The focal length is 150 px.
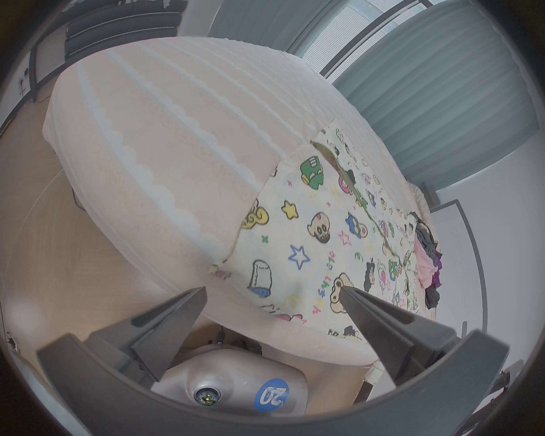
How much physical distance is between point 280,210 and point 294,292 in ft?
0.278

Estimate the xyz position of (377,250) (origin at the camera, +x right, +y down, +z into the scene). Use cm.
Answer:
(20.7, 6.4, 25.0)

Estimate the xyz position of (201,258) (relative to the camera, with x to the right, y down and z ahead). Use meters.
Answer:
(-0.057, 0.032, 0.110)

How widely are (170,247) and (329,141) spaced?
33.4cm

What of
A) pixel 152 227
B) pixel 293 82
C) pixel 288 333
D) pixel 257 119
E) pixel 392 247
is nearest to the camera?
pixel 152 227

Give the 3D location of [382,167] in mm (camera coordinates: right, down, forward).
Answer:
(515, -236, 573)

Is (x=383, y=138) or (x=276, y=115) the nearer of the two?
(x=276, y=115)

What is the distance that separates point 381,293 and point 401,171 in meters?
1.864

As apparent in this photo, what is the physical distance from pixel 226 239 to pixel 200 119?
14.6 centimetres

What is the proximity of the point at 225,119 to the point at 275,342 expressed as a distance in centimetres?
27.3

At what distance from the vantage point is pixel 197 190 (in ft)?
0.397

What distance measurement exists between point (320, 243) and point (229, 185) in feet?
0.400

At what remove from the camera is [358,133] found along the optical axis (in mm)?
542

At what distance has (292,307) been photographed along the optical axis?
0.420ft

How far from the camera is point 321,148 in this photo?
0.260 meters

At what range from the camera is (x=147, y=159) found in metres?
0.103

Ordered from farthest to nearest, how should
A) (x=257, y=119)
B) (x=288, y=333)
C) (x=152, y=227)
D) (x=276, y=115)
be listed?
(x=276, y=115) → (x=257, y=119) → (x=288, y=333) → (x=152, y=227)

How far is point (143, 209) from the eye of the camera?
95 mm

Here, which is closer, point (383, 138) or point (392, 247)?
point (392, 247)

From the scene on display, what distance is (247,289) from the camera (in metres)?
0.115

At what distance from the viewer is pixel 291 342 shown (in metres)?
0.136

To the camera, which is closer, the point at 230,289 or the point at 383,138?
the point at 230,289

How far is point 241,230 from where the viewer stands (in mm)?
129
